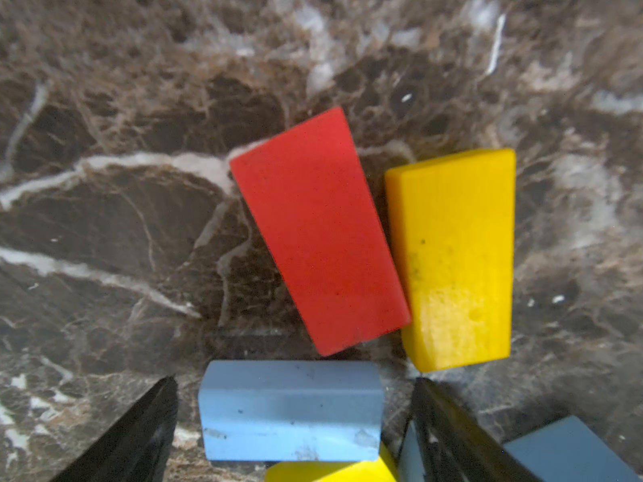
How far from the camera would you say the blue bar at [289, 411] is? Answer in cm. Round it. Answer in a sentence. From the lens, the blue bar at [289, 411] is about 9 centimetres away.
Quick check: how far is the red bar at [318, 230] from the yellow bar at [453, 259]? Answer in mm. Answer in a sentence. A straight line from the red bar at [318, 230] to the yellow bar at [453, 259] would be 38 millimetres long.
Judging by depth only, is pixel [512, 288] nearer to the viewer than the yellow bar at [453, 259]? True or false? false
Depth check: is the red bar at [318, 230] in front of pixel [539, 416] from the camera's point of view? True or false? true
